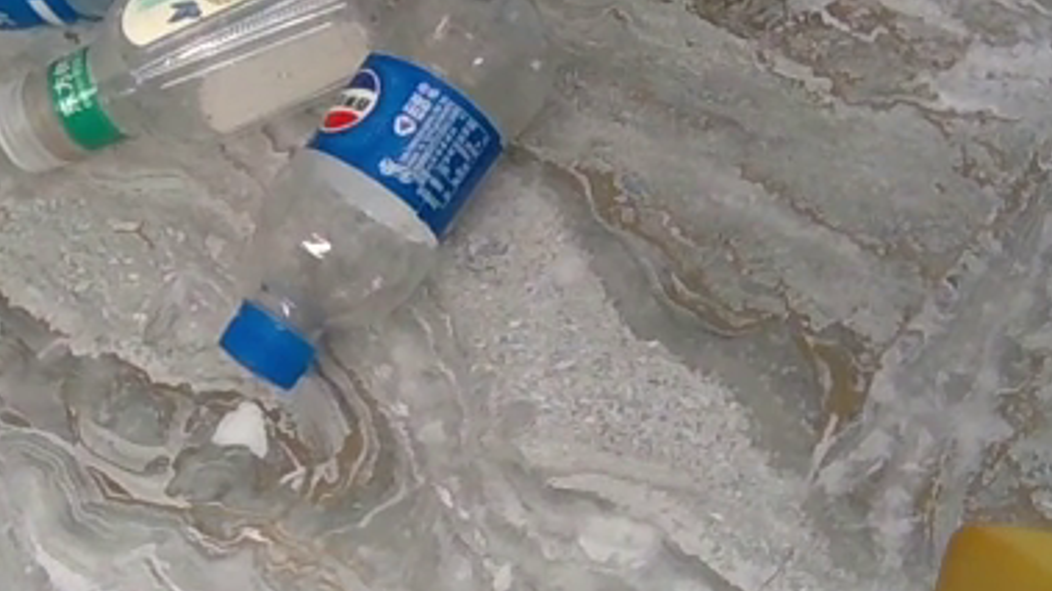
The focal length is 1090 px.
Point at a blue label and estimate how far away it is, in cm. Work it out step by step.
Position in the image: (401, 123)
Endpoints: (345, 92), (480, 185)
Span in the image = √((480 − 345)² + (185 − 92)²) = 164 px
True span ≈ 5.6 cm
Depth = focal length × true span / span in the image = 1090 × 5.6 / 164 = 37.2 cm
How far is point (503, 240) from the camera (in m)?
0.391
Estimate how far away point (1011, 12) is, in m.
0.381
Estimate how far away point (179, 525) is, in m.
0.371
